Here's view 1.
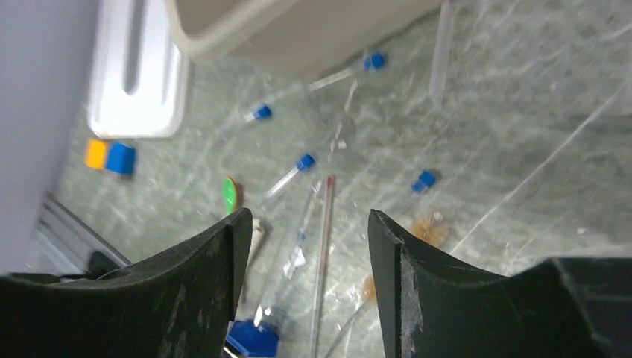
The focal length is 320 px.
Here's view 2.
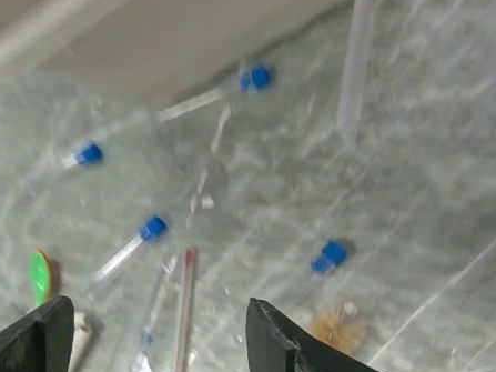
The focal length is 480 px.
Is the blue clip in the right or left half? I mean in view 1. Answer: Right
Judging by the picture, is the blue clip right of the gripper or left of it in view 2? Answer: Right
